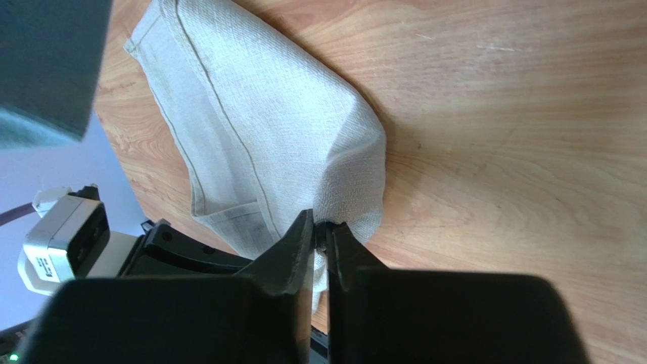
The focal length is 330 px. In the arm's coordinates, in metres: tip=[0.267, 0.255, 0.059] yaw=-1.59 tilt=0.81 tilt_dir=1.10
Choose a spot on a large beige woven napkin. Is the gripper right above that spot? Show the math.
Large beige woven napkin: pixel (277, 130)
Spot straight below the gripper: (377, 179)
Gap right in the image ≈ -0.070 m
Gap up in the image ≈ 0.011 m
Image right, in the arm's axes = (cos(yaw), sin(yaw)) = (cos(-1.59), sin(-1.59)) = (-0.019, -1.000)
Image up, in the arm's axes = (-sin(yaw), cos(yaw)) = (1.000, -0.019)
Move = gap right * image right + gap up * image up = -0.070 * (-0.019, -1.000) + 0.011 * (1.000, -0.019) = (0.012, 0.070) m
New position = tip + move = (0.267, 0.255) + (0.012, 0.070) = (0.279, 0.325) m
Length of the move = sqrt(0.012^2 + 0.070^2) = 0.071 m
Lined up (within 0.02 m)? 0.071 >= 0.02, so no
